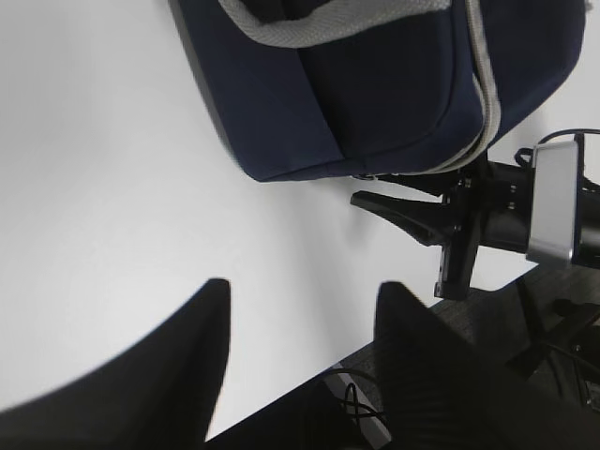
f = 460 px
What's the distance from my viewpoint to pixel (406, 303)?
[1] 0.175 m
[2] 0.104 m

[2] 0.104 m

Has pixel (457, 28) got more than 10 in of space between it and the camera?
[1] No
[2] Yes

[1] No

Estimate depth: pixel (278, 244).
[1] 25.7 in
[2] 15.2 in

[2] 15.2 in

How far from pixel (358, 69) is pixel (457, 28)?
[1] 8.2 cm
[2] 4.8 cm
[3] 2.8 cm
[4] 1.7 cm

[2] 4.8 cm

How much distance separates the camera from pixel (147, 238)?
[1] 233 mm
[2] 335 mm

[2] 335 mm

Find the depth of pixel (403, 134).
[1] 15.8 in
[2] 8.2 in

[2] 8.2 in

